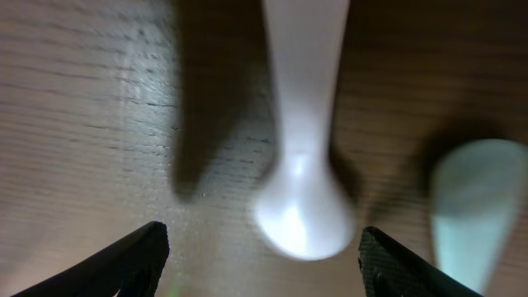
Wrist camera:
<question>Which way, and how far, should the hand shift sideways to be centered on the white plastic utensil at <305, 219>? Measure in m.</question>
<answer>Roughly 0.016 meters right for the white plastic utensil at <305, 219>.</answer>
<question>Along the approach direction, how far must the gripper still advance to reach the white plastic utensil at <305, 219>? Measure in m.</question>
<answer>Roughly 0.006 meters ahead of the tips.</answer>
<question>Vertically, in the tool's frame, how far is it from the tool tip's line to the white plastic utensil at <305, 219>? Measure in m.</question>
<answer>The white plastic utensil at <305, 219> is 0.007 meters up.</answer>
